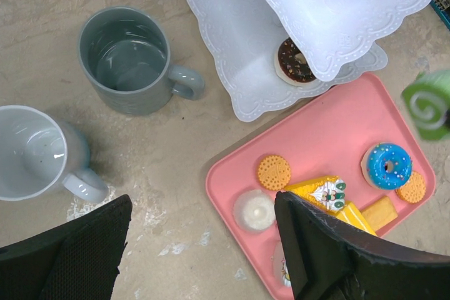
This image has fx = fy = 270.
In top-left-origin pixel coordinates, is the y of the white mug @ x=25, y=154 minus the y of the grey mug @ x=124, y=52 negative or positive?
Answer: Positive.
If the white mug @ x=25, y=154 is tapped gently on its left side as the camera sees it, so it shifts a bit, are the chocolate donut @ x=294, y=71 and the white mug @ x=25, y=154 further apart or closer together afterwards?
Answer: Closer together.
To bring the grey mug @ x=124, y=52 into the middle of the view after focusing on the chocolate donut @ x=294, y=71, should I tell the operator to pan right or left?
Answer: Left.
Looking from the camera, should the label 'the blue donut @ x=389, y=162 is on the left of the grey mug @ x=124, y=52' be rejected?
Answer: Yes.
